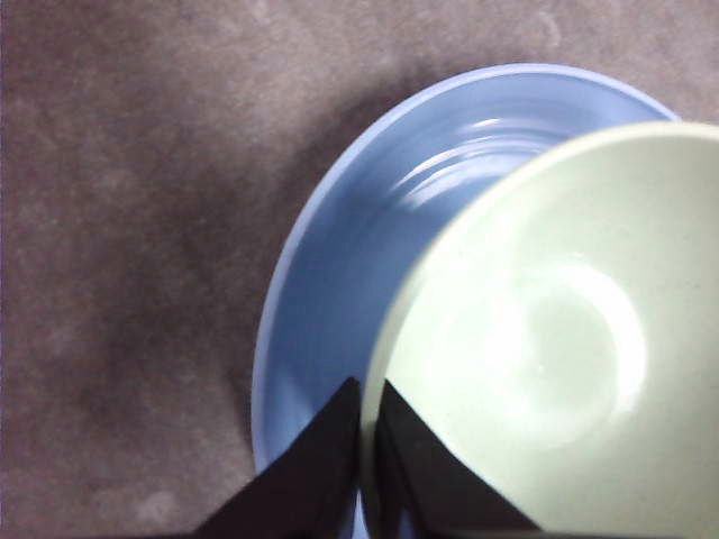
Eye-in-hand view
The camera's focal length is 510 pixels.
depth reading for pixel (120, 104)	0.15 m
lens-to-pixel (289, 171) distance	0.16 m
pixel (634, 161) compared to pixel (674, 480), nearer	pixel (634, 161)
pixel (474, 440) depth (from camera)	0.16 m
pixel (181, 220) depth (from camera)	0.15 m
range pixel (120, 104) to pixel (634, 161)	0.14 m
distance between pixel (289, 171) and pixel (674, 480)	0.15 m
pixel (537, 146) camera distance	0.18 m
